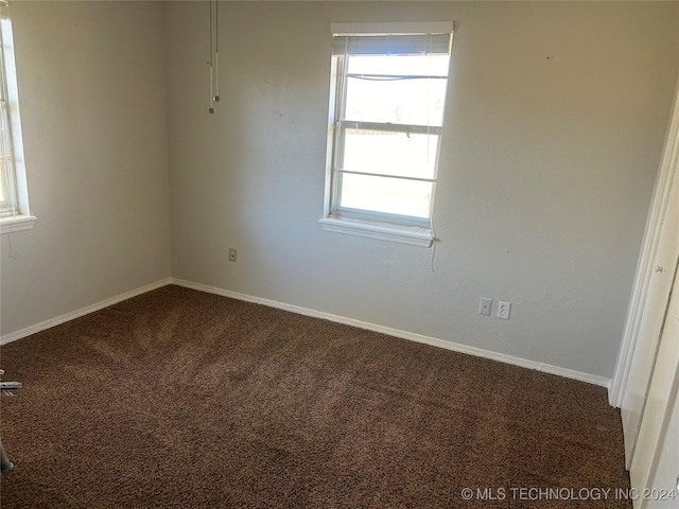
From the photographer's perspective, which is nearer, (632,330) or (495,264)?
(632,330)

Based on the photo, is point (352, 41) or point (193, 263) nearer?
point (352, 41)

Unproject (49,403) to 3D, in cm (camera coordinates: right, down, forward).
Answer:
(-137, 70, 224)

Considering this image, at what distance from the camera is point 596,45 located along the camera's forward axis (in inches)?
95.0

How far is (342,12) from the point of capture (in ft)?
9.50

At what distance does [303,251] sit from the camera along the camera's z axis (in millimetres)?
3396

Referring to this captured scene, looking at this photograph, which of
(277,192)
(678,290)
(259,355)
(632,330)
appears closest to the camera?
(678,290)

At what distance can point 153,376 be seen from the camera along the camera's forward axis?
2.54m

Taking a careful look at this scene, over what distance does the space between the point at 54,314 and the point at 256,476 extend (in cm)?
197

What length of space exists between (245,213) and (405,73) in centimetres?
150

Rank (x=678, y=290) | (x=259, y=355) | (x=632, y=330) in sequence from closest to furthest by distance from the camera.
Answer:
(x=678, y=290) < (x=632, y=330) < (x=259, y=355)

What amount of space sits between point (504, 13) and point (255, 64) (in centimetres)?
160

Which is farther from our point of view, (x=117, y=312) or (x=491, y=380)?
(x=117, y=312)

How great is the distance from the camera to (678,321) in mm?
1597

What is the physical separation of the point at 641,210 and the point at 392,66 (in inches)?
64.0

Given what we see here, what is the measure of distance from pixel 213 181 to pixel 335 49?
1316mm

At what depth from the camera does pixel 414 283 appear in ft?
10.2

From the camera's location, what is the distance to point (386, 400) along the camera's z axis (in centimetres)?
246

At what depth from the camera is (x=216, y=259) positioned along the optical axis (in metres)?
3.71

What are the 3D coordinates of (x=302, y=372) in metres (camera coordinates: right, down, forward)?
(-0.21, 0.67, 2.68)

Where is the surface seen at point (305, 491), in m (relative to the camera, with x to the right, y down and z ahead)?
(-0.13, 0.91, 1.81)

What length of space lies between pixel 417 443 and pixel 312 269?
1567 millimetres

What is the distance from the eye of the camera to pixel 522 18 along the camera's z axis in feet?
8.28
